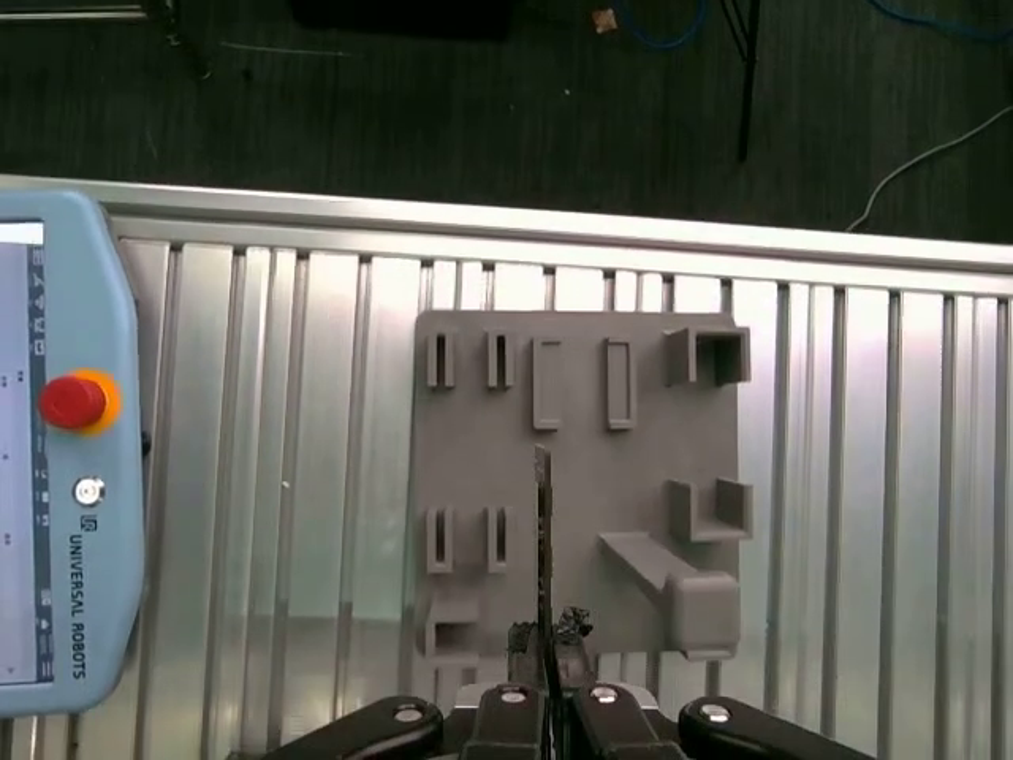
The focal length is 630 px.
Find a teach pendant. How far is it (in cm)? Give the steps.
Position in the image: (56, 475)
Edge pixels: (72, 192), (72, 711)
Size in pixels = 711 - 192 = 519 px
Physical size ≈ 29.0 cm
Depth = focal length × physical size / size in pixels = 630 × 29.0 / 519 = 35.2 cm
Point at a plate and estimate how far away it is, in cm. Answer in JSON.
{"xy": [578, 475], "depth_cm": 39.8}
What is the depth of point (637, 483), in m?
0.40
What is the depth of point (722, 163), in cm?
125.9
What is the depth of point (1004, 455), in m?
0.43
